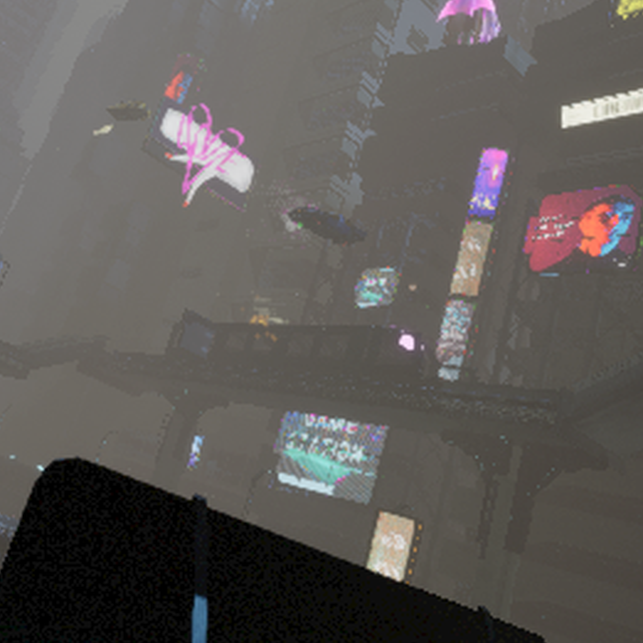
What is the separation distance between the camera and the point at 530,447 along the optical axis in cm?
3983

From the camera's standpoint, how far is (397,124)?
2635 inches

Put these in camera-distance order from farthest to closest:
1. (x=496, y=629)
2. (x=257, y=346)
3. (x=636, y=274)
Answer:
(x=257, y=346) → (x=636, y=274) → (x=496, y=629)

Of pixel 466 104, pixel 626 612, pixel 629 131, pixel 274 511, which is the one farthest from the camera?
pixel 466 104

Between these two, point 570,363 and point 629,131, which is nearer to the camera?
point 570,363

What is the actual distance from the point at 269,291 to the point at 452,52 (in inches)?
1057

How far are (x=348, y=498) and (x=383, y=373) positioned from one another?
14389 millimetres

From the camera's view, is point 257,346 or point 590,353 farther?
point 257,346

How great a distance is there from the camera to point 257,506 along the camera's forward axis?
197ft

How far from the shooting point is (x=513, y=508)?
39195 millimetres

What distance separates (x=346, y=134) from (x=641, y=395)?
49.4 meters

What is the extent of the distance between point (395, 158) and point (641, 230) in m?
22.6

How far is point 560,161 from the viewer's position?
197ft

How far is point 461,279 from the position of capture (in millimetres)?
62120

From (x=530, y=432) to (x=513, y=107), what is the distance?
31.8 meters

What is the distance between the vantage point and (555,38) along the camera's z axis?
191 feet

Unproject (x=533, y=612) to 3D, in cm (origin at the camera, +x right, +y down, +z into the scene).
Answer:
(1016, 1448, 4618)

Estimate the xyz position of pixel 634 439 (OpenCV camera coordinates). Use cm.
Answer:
(1257, 455, 3767)

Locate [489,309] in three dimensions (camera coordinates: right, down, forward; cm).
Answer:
(1107, -139, 5941)

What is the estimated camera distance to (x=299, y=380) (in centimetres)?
4690

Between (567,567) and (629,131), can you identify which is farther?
(629,131)

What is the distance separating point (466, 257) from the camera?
205 feet

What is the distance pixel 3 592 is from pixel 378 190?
204 feet
